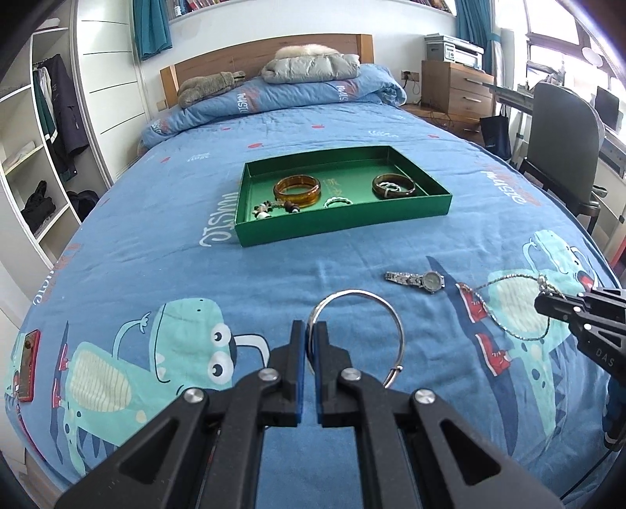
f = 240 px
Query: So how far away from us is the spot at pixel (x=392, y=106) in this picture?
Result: 1.081m
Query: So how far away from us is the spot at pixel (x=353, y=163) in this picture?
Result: 0.447m
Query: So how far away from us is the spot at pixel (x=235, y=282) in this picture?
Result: 0.261m
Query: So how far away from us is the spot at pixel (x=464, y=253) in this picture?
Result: 0.254m
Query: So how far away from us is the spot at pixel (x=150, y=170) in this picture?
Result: 0.645m
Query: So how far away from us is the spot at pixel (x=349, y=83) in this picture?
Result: 1.046m
